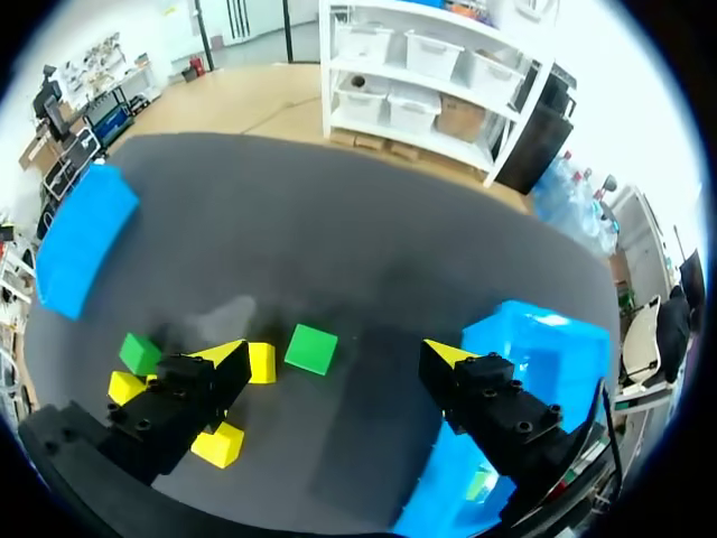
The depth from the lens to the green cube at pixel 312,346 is 15.3 cm.
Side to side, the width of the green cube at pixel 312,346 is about 3.1 cm.
